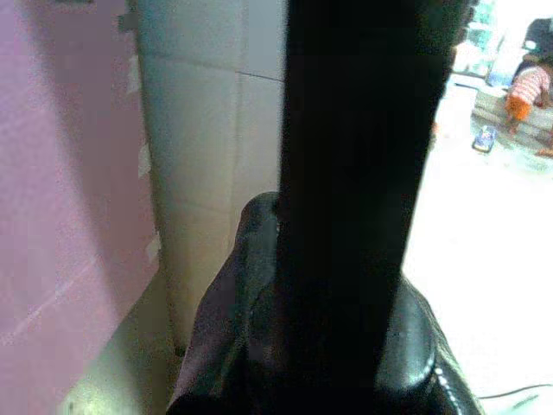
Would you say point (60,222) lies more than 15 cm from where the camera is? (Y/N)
Y
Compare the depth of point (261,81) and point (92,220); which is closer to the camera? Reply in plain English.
Point (92,220) is the nearer one.
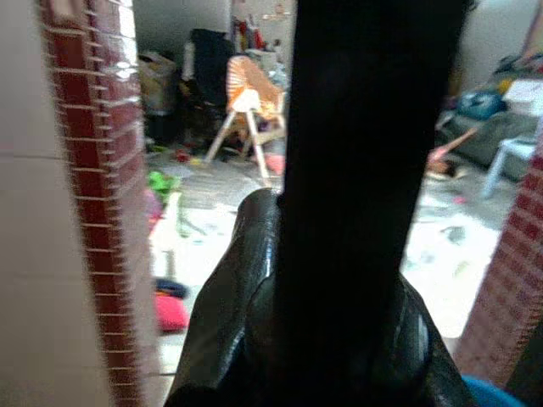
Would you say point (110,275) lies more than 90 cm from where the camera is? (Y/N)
N
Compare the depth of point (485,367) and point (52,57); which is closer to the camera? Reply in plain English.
Point (52,57) is the nearer one.
